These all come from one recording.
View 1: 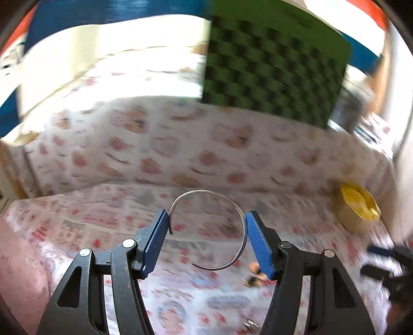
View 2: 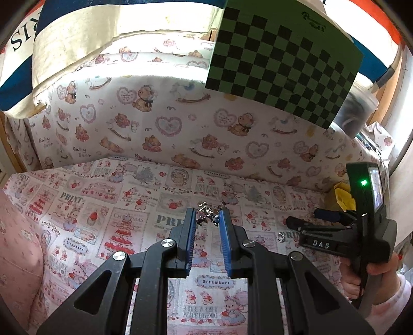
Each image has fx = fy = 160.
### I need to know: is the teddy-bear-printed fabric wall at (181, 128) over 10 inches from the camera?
nope

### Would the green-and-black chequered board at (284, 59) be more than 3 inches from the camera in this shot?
yep

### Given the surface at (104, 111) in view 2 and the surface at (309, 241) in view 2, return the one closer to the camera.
the surface at (309, 241) in view 2

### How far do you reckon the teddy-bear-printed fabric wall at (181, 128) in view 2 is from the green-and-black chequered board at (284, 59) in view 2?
6.0 inches

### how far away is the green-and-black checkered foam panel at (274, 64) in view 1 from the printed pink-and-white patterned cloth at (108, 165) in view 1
11.5 inches

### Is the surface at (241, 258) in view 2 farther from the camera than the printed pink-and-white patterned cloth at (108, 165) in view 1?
nope

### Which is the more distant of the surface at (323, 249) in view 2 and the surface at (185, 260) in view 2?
the surface at (323, 249) in view 2

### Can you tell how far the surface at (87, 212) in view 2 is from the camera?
6.4 inches

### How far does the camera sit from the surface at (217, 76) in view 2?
5.3 inches

